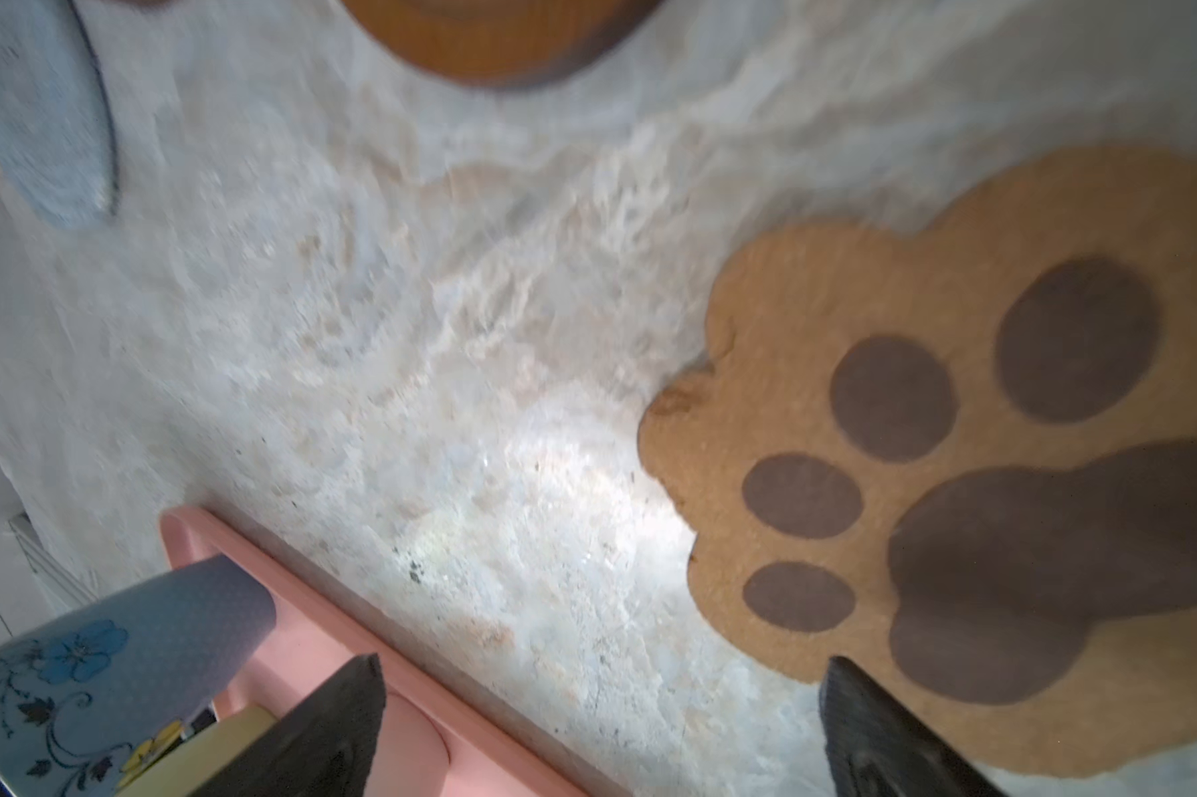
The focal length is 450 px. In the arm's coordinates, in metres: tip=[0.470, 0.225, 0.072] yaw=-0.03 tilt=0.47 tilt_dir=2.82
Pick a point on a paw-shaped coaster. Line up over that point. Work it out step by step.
Paw-shaped coaster: pixel (954, 452)
Spot straight below the gripper: (653, 557)
Gap right in the image ≈ 0.061 m
Gap up in the image ≈ 0.046 m
Image right, in the arm's axes = (cos(yaw), sin(yaw)) = (cos(-0.03), sin(-0.03)) = (1.000, -0.030)
Image up, in the arm's axes = (-sin(yaw), cos(yaw)) = (0.030, 1.000)
Move = gap right × image right + gap up × image up = 0.061 × (1.000, -0.030) + 0.046 × (0.030, 1.000) = (0.062, 0.044) m
Target = tip + move = (0.470, 0.225) + (0.062, 0.044) = (0.532, 0.269) m
Length of the move = √(0.062² + 0.044²) = 0.076 m
Lined up already (within 0.02 m)? 0.076 ≥ 0.02, so no
